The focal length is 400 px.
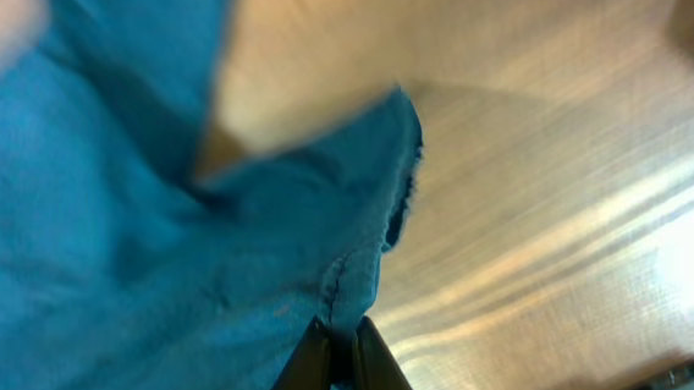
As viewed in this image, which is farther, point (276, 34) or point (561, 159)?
point (276, 34)

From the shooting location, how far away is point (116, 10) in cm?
31.7

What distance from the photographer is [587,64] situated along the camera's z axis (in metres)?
0.26

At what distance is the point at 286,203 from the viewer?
31.7 centimetres

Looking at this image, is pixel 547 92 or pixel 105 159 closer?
pixel 547 92

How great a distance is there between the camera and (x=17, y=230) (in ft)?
1.13

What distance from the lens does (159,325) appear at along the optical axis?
0.33m

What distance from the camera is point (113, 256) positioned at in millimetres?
335

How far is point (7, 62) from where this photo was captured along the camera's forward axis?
1.125ft

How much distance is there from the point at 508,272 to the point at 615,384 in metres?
0.10

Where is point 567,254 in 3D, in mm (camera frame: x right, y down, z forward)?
(154, 42, 275)

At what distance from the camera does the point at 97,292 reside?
0.34 m

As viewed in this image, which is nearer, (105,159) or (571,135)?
(571,135)

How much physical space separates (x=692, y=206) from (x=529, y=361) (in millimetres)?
150

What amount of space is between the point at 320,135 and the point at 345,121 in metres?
0.02

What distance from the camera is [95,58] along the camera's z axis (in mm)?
324

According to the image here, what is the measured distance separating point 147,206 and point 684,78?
0.40m

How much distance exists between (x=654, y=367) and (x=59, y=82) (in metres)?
0.50

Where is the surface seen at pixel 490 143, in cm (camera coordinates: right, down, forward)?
(10.2, -3.6, 27.9)

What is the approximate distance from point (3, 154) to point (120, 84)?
0.12 meters

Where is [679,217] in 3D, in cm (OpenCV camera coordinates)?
(22.0, 1.5, 25.8)
